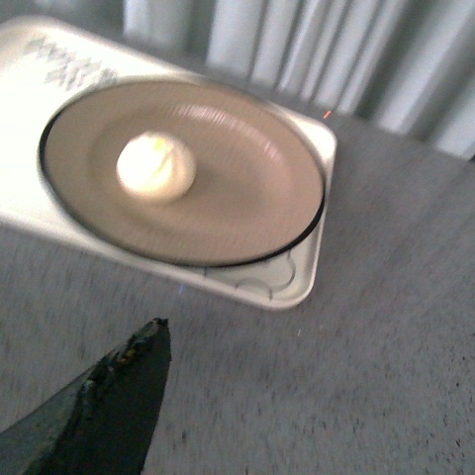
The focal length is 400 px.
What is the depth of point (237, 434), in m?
0.244
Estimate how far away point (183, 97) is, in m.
0.385
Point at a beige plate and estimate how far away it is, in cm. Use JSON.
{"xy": [251, 205], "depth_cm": 34.1}
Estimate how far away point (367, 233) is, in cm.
41.0
